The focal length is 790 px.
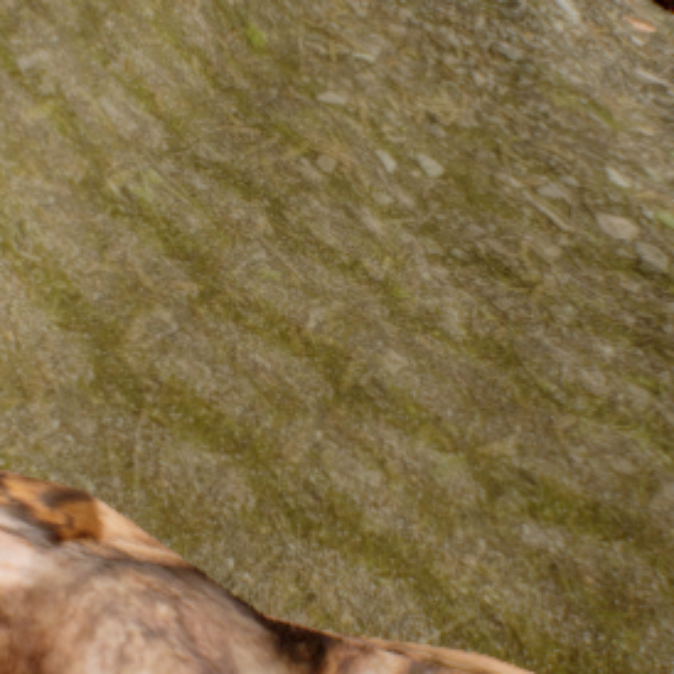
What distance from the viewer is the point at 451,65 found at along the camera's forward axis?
2795 centimetres

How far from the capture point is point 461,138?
80.2ft

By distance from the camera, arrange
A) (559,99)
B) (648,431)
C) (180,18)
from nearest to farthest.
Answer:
(648,431) → (180,18) → (559,99)

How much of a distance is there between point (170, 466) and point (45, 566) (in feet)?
16.7

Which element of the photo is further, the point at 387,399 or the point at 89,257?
the point at 387,399

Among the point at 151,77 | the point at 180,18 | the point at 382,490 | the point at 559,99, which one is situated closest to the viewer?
the point at 382,490

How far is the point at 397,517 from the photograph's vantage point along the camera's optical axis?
1230 cm

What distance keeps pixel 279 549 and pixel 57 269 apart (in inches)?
229

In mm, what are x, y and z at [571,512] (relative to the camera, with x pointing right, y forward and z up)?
(3900, 13834, -2924)

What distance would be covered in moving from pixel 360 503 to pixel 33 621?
696 centimetres

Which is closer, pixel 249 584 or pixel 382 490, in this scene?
pixel 249 584

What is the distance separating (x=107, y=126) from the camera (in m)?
16.1

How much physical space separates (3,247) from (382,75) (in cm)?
1675

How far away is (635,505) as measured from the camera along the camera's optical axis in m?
14.4

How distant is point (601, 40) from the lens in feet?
118

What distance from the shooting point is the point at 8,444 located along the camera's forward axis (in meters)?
10.1

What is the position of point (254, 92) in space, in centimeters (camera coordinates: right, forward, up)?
(-231, 2110, 674)

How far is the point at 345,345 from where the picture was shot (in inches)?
595

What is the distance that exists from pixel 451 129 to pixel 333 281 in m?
10.5

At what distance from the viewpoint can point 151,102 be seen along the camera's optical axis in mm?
17801

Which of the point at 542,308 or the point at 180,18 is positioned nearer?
the point at 542,308

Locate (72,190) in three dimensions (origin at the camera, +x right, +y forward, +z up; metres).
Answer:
(-4.93, 14.10, 2.73)

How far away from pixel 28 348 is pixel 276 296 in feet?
17.6
